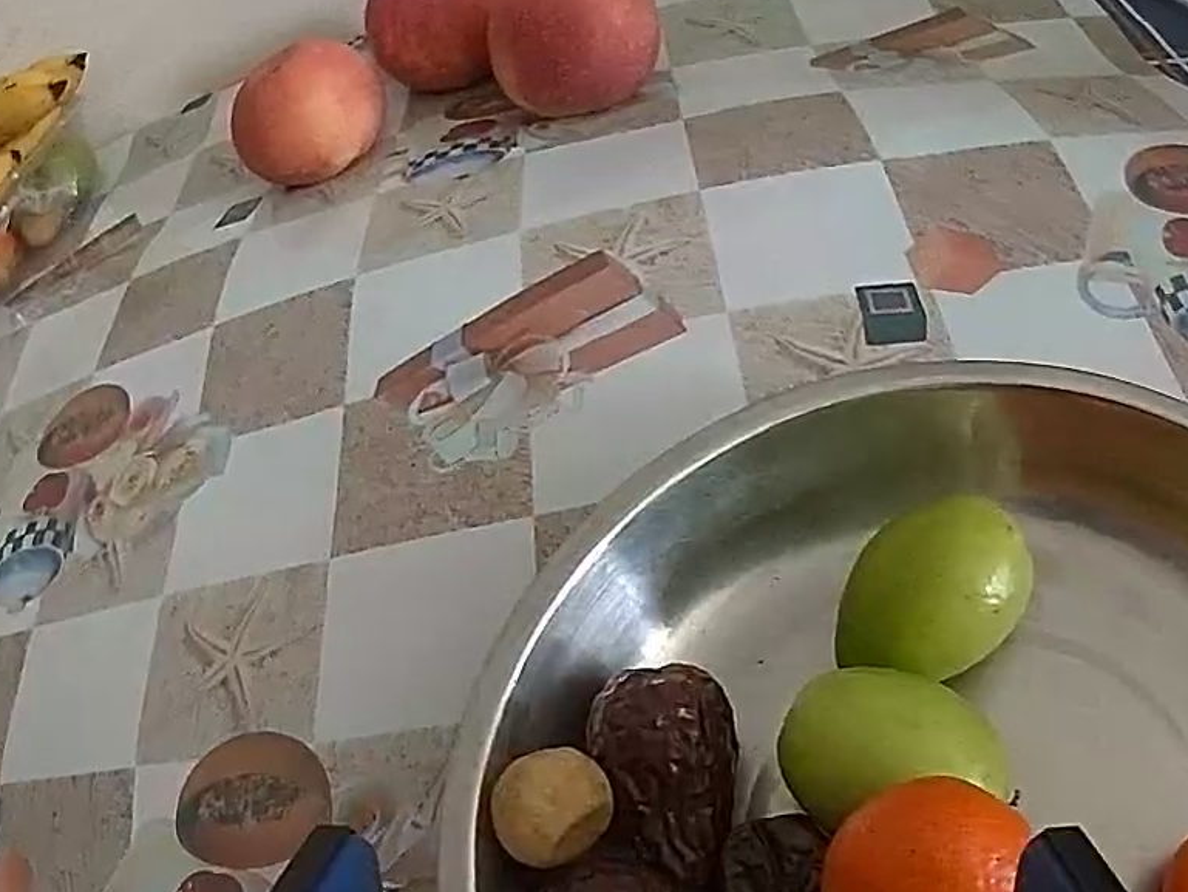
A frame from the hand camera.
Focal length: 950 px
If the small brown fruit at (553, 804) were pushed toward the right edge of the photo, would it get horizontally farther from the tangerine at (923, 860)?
no
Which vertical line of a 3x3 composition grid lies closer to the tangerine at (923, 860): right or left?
right
